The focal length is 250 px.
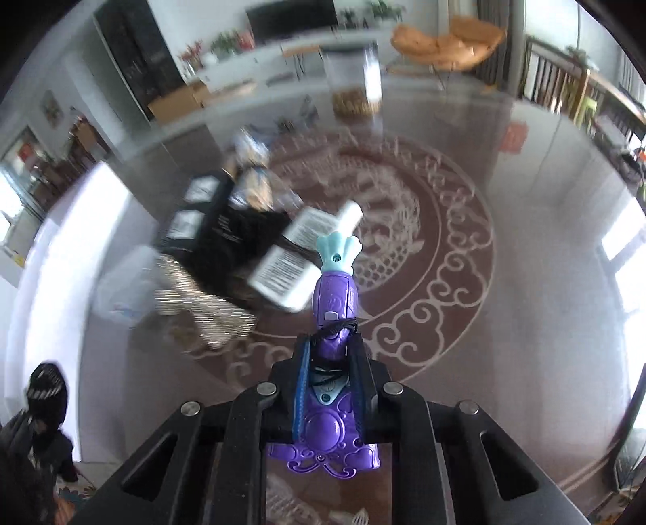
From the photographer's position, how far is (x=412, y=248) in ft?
0.66

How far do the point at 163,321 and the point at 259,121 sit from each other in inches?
14.25

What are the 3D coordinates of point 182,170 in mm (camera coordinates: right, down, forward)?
(-244, -179, 341)

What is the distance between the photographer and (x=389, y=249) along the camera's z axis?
0.672 ft

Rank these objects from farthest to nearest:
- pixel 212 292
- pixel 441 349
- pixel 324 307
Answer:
pixel 212 292 → pixel 441 349 → pixel 324 307

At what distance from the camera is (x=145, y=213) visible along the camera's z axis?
307 mm

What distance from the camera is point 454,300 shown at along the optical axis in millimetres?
174

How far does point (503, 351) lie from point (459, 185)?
17.4cm

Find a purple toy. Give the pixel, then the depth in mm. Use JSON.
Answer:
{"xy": [333, 299], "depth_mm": 121}

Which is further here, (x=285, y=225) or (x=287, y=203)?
(x=287, y=203)

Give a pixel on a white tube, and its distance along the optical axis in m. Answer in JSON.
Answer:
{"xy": [307, 242], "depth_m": 0.197}

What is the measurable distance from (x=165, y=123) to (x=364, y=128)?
3.09 m

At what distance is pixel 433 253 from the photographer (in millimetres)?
196

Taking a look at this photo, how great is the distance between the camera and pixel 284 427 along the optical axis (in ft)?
0.20

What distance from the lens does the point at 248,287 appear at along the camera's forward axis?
210mm

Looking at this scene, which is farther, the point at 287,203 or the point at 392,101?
the point at 392,101

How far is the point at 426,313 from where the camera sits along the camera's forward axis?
0.17m

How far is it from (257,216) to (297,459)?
19.7 cm

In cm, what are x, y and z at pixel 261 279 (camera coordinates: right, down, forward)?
(-5.1, 0.2, 19.0)
